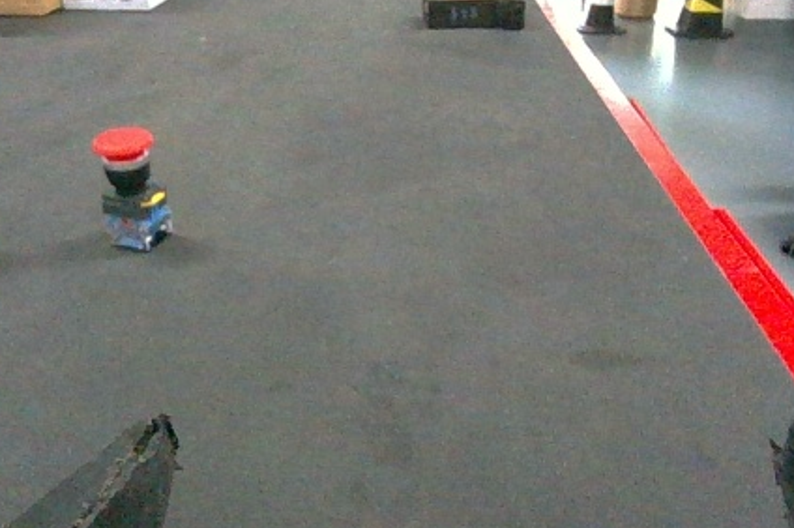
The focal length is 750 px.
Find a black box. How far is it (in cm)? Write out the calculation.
Location: (469, 8)
Edges: (424, 7), (523, 7)
Span in the image = 523 - 424 = 99 px
Real span ≈ 14.2 cm
Depth = focal length * real span / span in the image = 750 * 14.2 / 99 = 107.6 cm
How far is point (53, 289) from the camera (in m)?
0.487
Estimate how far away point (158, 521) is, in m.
0.096
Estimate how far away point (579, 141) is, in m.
0.739
